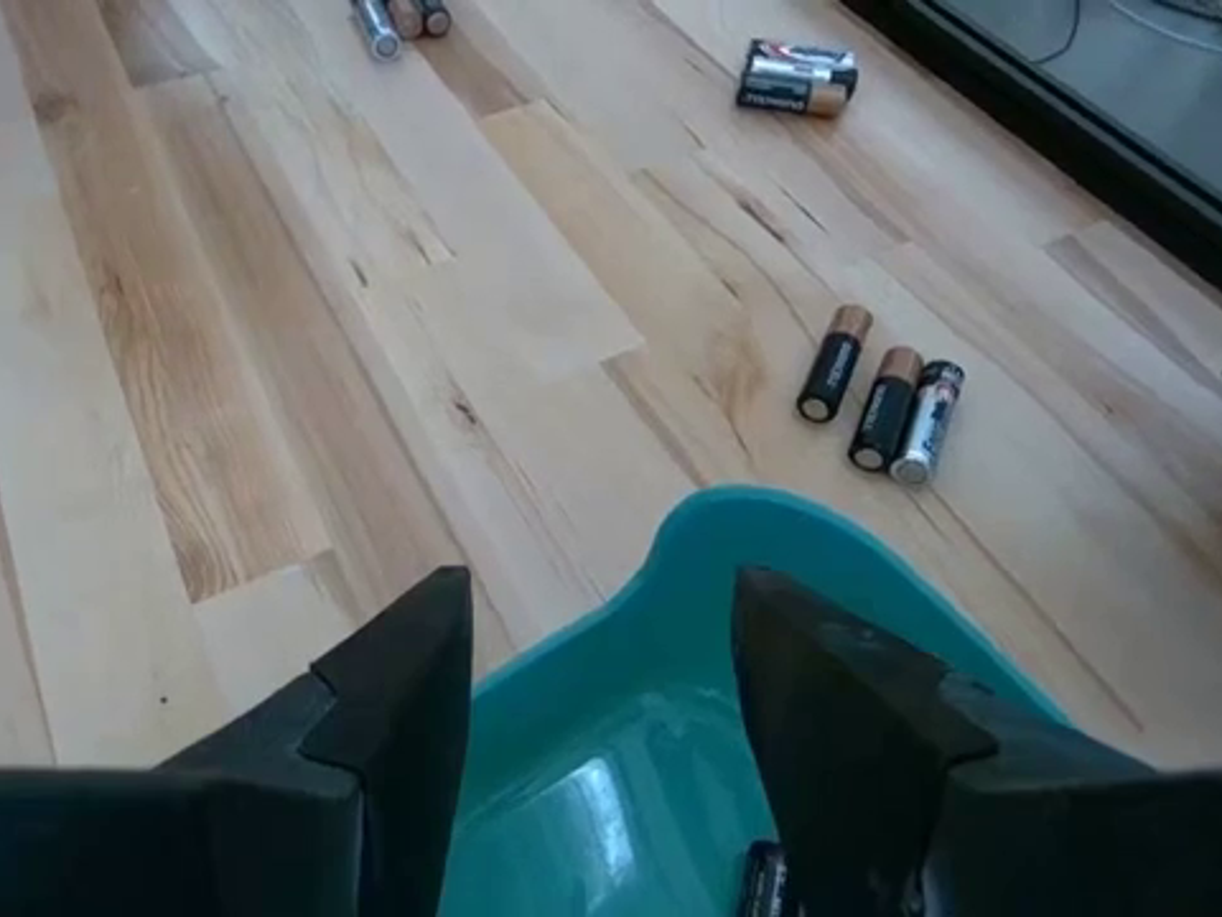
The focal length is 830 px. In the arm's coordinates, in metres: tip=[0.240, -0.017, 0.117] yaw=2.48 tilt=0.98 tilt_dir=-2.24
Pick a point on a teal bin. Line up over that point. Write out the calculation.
Teal bin: at (612, 813)
Spot straight below the gripper: (560, 816)
Offset right in the picture: about 0.014 m
Offset up in the picture: about 0.000 m
Picture right, in the arm's axes = (cos(yaw), sin(yaw)) = (cos(2.48), sin(2.48)) = (-0.789, 0.614)
Picture up, in the arm's axes = (-sin(yaw), cos(yaw)) = (-0.614, -0.789)
Move = offset right * picture right + offset up * picture up = 0.014 * (-0.789, 0.614) + 0.000 * (-0.614, -0.789) = (-0.011, 0.009) m
Target = tip + move = (0.240, -0.017) + (-0.011, 0.009) = (0.229, -0.008) m
Distance to move = sqrt((-0.011)^2 + 0.009^2) = 0.014 m
Lined up before the move (within 0.02 m)? 0.014 < 0.02, so yes
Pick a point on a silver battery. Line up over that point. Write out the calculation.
Silver battery: at (385, 52)
Spot straight below the gripper: (560, 816)
Offset right in the picture: about -0.075 m
Offset up in the picture: about 0.337 m
Picture right, in the arm's axes = (cos(yaw), sin(yaw)) = (cos(2.48), sin(2.48)) = (-0.789, 0.614)
Picture up, in the arm's axes = (-sin(yaw), cos(yaw)) = (-0.614, -0.789)
Move = offset right * picture right + offset up * picture up = -0.075 * (-0.789, 0.614) + 0.337 * (-0.614, -0.789) = (-0.148, -0.312) m
Target = tip + move = (0.240, -0.017) + (-0.148, -0.312) = (0.092, -0.329) m
Distance to move = sqrt((-0.148)^2 + (-0.312)^2) = 0.345 m
Lined up before the move (within 0.02 m)? 0.345 >= 0.02, so no
